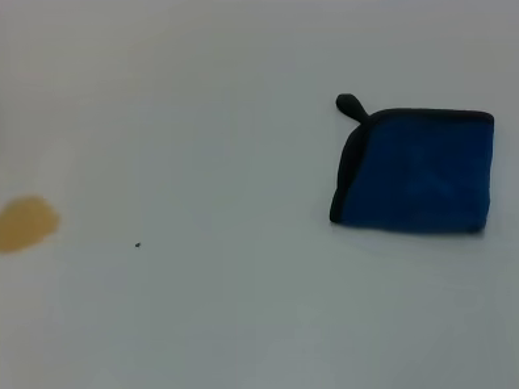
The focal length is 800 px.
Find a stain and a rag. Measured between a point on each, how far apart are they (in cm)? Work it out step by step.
Stain: at (21, 225), depth ≈ 61.7 cm
Rag: at (417, 172), depth ≈ 59.5 cm
Difference in the image plane ≈ 30.3 cm
Depth difference = 61.7 - 59.5 = 2.2 cm
Distance = √(difference in the image plane² + depth difference²) = √(30.3² + 2.2²) = 30.4 cm
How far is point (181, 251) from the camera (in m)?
0.594
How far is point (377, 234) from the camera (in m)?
0.590
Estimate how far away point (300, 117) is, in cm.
65.8
